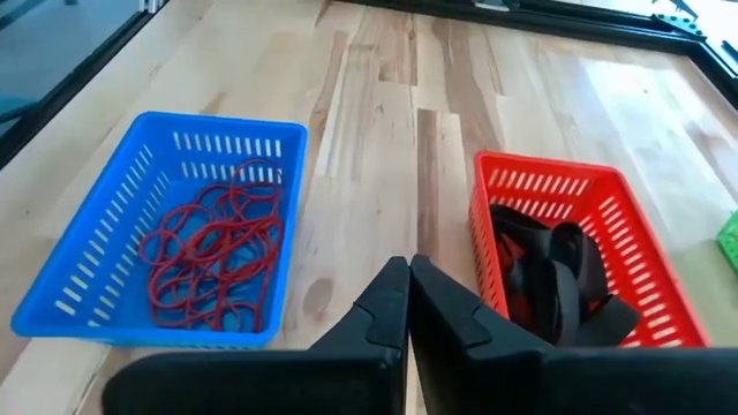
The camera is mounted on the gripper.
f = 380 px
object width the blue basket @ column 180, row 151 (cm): 11.4
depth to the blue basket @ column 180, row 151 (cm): 27.1
